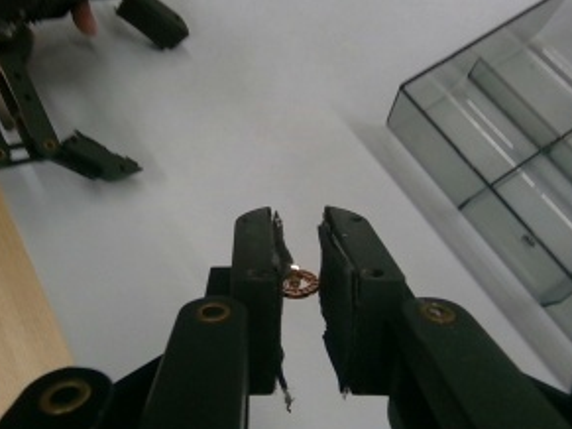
- How far is the box at pixel x=553, y=182 to the spot at x=75, y=44?
- 30.0 cm
- Tell me the distance from the viewpoint to the box at pixel x=553, y=182.
- 24.3 cm
- From where this photo was taken, how far away is the spot at x=319, y=372?
- 21.0 cm
- how far is it the spot at x=457, y=20 to the spot at x=99, y=34
- 23.2 cm
- Compare the depth of the spot at x=99, y=34 and the spot at x=390, y=386; which is closer to the camera?
- the spot at x=390, y=386
- Tell me the distance between the camera and the spot at x=370, y=134.
- 25.2 cm
- Along the viewing direction, how far away is the spot at x=457, y=20?
- 28.2 cm
- how far between the spot at x=319, y=372 and the spot at x=370, y=134
- 13.5 cm
